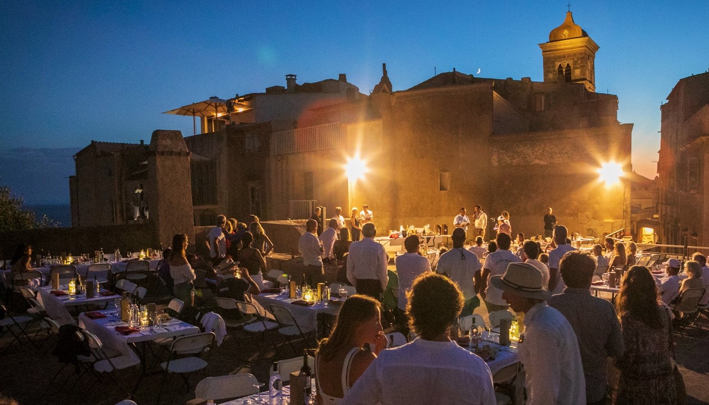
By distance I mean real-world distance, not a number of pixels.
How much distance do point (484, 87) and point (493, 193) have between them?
4.07 metres

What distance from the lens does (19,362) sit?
7.81 m

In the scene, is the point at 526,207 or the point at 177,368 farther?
the point at 526,207

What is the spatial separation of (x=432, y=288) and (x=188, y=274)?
6.68 meters

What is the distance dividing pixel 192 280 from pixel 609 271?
25.1ft

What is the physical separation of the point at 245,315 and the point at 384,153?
14049mm

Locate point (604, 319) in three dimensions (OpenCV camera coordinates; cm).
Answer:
(171, 80, 372)

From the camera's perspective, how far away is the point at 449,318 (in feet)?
8.64

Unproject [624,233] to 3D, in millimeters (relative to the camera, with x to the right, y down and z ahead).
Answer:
(8910, 1017, 17984)

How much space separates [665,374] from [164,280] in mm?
7738

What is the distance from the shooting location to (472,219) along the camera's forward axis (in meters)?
20.9

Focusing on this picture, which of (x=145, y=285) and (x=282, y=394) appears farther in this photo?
(x=145, y=285)

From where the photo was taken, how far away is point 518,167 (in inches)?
820

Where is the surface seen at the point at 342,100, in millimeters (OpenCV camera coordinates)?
(-680, -5741, 30844)

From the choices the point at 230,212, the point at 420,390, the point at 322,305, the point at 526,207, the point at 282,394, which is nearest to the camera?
the point at 420,390

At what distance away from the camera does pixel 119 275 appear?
41.3ft

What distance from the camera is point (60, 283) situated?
10609 mm

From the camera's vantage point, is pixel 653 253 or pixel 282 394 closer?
pixel 282 394

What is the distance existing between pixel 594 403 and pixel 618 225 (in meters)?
17.1

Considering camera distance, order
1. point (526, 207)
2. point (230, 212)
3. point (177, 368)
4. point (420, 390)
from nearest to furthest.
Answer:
point (420, 390) < point (177, 368) < point (526, 207) < point (230, 212)

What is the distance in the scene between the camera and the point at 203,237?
15281 millimetres

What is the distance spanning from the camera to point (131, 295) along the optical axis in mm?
9617

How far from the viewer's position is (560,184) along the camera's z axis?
20016mm
